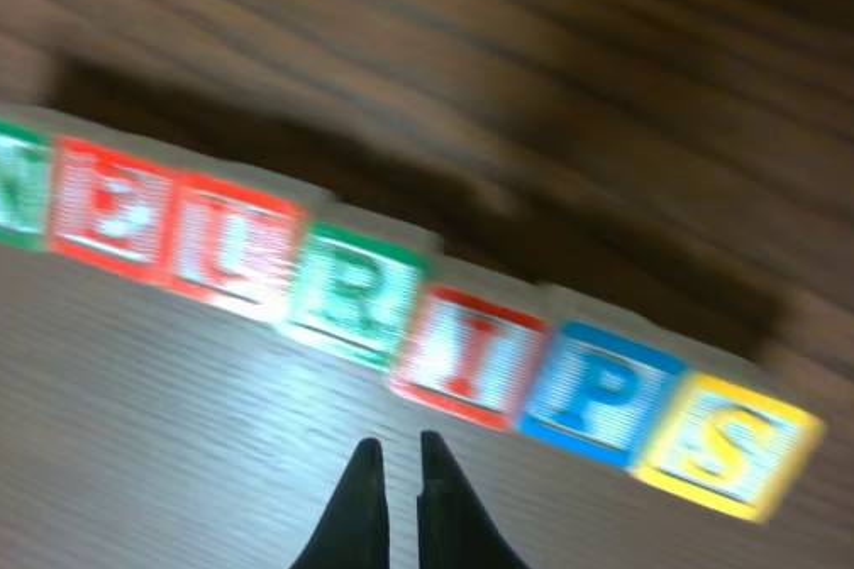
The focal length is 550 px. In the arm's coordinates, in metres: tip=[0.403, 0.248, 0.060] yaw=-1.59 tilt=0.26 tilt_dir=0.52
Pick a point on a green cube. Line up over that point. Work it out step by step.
Green cube: at (361, 276)
Spot straight below the gripper: (405, 396)
Offset right in the picture ≈ -0.010 m
Offset up in the picture ≈ 0.029 m
Picture right, in the arm's axes = (cos(yaw), sin(yaw)) = (cos(-1.59), sin(-1.59)) = (-0.019, -1.000)
Picture up, in the arm's axes = (-sin(yaw), cos(yaw)) = (1.000, -0.019)
Move = offset right · picture right + offset up · picture up = -0.010 · (-0.019, -1.000) + 0.029 · (1.000, -0.019) = (0.029, 0.009) m
Target = tip + move = (0.403, 0.248) + (0.029, 0.009) = (0.432, 0.257) m
Distance to move = √(0.029² + 0.009²) = 0.030 m
Lined up before moving (within 0.02 m)? 0.030 ≥ 0.02, so no
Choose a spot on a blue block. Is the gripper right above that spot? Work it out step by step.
Blue block: at (605, 385)
Spot straight below the gripper: (405, 396)
Offset right in the picture ≈ 0.046 m
Offset up in the picture ≈ 0.006 m
Picture right, in the arm's axes = (cos(yaw), sin(yaw)) = (cos(-1.59), sin(-1.59)) = (-0.019, -1.000)
Picture up, in the arm's axes = (-sin(yaw), cos(yaw)) = (1.000, -0.019)
Move = offset right · picture right + offset up · picture up = 0.046 · (-0.019, -1.000) + 0.006 · (1.000, -0.019) = (0.005, -0.046) m
Target = tip + move = (0.403, 0.248) + (0.005, -0.046) = (0.408, 0.202) m
Distance to move = √(0.005² + (-0.046)²) = 0.046 m
Lined up (within 0.02 m)? 0.046 ≥ 0.02, so no
